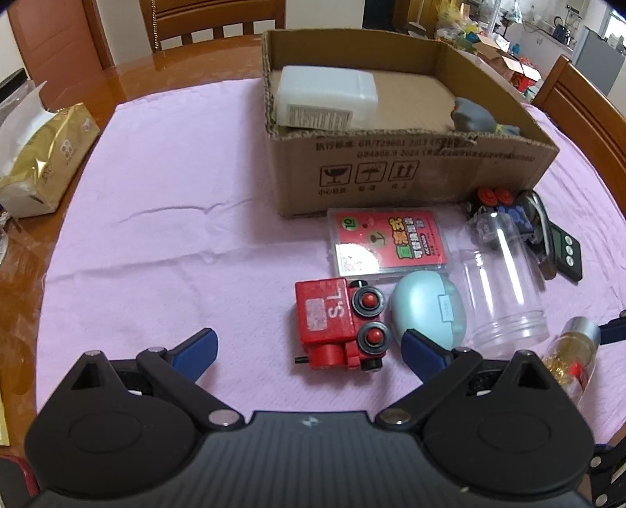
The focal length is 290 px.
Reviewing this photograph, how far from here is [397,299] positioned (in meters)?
0.170

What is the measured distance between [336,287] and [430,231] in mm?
94

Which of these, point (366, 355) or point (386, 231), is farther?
point (386, 231)

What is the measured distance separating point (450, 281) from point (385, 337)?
66mm

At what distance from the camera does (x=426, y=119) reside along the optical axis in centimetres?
27.2

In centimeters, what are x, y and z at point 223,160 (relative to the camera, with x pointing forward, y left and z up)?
(24.5, 7.7, 9.3)

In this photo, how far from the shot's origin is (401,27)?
260.9cm

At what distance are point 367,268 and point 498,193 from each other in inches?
5.55

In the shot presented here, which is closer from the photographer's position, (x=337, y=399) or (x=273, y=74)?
(x=337, y=399)

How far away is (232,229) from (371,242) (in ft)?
0.328

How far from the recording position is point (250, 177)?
0.767 ft

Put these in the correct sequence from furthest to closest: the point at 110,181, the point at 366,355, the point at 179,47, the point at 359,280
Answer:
1. the point at 179,47
2. the point at 110,181
3. the point at 359,280
4. the point at 366,355

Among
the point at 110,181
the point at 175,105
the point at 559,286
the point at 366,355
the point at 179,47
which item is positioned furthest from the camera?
the point at 179,47

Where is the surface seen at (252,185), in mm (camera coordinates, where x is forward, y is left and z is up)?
(230, 46, 63)

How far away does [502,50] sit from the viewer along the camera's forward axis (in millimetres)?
1994

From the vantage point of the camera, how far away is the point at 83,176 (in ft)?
0.791

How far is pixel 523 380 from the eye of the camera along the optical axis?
0.070m

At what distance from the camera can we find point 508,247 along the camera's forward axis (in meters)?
0.164

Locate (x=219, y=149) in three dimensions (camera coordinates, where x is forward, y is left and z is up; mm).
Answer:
(251, 85, 107)

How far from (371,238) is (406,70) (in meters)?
0.309

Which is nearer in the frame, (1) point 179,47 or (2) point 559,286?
(2) point 559,286

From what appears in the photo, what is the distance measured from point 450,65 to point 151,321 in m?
0.447

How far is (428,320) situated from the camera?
0.159 meters
